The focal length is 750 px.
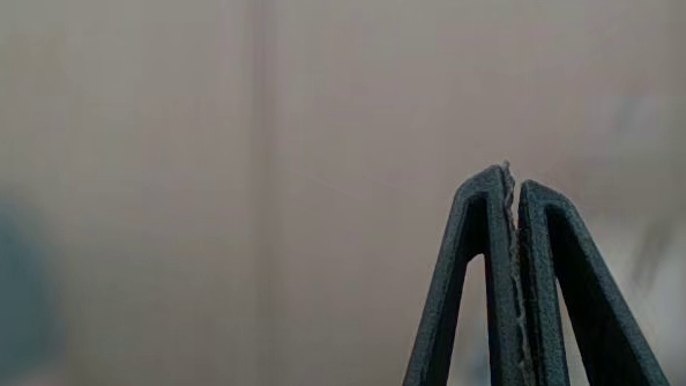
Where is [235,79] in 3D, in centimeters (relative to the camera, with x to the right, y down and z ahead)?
(-12.8, -14.0, 95.6)

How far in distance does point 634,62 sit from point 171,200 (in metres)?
0.605

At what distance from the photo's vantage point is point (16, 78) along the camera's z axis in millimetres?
973

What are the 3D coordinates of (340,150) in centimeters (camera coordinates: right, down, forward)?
(0.0, -5.3, 95.1)

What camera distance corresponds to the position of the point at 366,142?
3.106ft

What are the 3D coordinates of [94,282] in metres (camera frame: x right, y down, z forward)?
(-0.303, 0.111, 0.972)

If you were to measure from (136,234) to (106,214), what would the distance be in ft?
0.140

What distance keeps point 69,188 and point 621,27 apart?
712mm

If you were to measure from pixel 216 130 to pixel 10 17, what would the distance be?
0.277 metres

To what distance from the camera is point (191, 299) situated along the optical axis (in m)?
0.967

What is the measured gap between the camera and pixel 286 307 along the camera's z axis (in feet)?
3.119

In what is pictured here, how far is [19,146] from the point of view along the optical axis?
977 millimetres

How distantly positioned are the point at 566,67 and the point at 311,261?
40.1 cm

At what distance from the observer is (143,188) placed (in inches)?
37.98

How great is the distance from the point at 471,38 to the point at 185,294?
479 mm

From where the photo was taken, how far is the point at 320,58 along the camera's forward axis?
952mm

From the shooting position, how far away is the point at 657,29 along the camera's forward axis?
91.7 centimetres

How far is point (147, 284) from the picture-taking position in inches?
38.06
